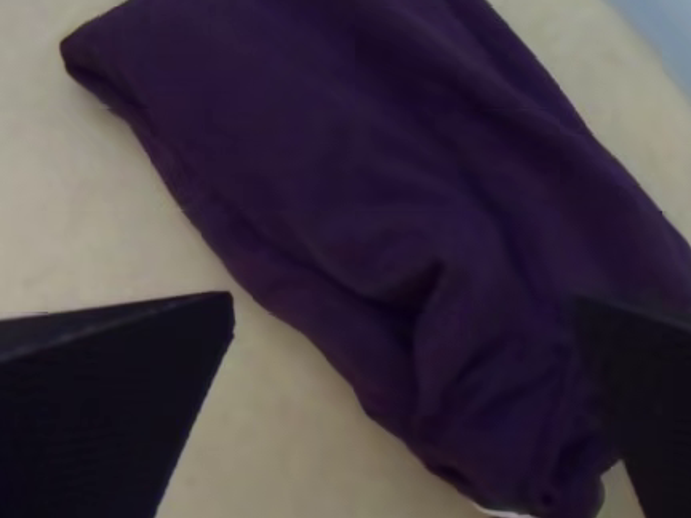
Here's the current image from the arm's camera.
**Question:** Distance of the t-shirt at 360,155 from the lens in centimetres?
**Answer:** Approximately 17.5cm.

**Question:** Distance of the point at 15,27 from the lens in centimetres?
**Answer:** Approximately 20.2cm.

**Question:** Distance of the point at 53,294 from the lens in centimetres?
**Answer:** Approximately 19.5cm.

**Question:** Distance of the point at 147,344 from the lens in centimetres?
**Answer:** Approximately 8.0cm.

